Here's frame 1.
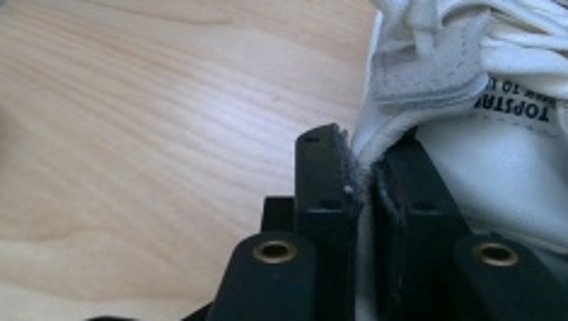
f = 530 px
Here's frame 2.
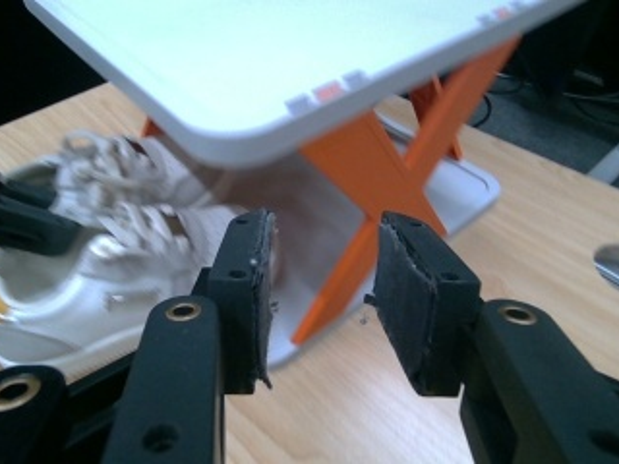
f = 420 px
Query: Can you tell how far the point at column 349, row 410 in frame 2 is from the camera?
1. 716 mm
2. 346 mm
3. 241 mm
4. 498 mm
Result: 3. 241 mm
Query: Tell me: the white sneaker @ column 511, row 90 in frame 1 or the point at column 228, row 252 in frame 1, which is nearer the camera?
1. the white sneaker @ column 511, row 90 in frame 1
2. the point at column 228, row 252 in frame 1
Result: 1. the white sneaker @ column 511, row 90 in frame 1
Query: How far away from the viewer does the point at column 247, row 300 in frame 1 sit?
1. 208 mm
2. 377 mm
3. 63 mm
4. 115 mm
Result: 3. 63 mm
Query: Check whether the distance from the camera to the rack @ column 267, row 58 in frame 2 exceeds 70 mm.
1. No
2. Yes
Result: 2. Yes
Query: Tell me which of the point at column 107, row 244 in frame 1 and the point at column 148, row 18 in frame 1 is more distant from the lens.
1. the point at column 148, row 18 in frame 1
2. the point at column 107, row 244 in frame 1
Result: 1. the point at column 148, row 18 in frame 1
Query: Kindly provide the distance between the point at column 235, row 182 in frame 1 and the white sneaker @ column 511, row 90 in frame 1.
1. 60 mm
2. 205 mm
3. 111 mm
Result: 3. 111 mm
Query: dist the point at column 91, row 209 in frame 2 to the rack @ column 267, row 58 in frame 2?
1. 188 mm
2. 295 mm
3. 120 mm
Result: 3. 120 mm
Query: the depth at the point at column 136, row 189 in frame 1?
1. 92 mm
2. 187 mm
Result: 2. 187 mm
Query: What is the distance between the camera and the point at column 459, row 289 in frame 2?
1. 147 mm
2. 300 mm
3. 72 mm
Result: 3. 72 mm
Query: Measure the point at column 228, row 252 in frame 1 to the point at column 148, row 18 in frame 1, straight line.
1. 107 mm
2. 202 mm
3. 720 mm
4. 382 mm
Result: 1. 107 mm
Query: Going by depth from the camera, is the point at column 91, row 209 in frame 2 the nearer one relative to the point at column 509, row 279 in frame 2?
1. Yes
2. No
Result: 1. Yes
